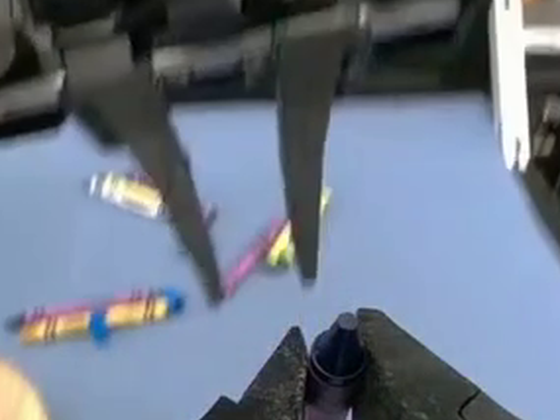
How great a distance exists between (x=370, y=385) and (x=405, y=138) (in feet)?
1.65

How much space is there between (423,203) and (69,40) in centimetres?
34.9

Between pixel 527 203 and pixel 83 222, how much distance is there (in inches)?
13.24

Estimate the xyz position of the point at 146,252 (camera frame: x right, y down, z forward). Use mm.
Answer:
(-94, 30, 440)

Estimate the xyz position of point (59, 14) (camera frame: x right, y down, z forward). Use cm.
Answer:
(-6.7, -6.0, 19.2)

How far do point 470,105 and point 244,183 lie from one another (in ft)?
0.80

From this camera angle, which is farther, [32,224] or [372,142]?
[372,142]

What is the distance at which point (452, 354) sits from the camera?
1.254 ft

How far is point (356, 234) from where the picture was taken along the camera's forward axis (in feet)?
1.52

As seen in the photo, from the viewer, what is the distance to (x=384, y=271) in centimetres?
43.5

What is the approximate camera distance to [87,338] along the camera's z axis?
380 mm

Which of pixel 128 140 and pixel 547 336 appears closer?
pixel 128 140

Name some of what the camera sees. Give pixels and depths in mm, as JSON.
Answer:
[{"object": "purple crayon", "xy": [329, 403], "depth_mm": 91}]

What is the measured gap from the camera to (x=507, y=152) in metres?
0.54

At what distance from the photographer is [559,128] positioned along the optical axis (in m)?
0.65

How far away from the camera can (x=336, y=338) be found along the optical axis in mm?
93

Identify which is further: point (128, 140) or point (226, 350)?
point (226, 350)

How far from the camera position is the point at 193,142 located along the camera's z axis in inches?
21.62
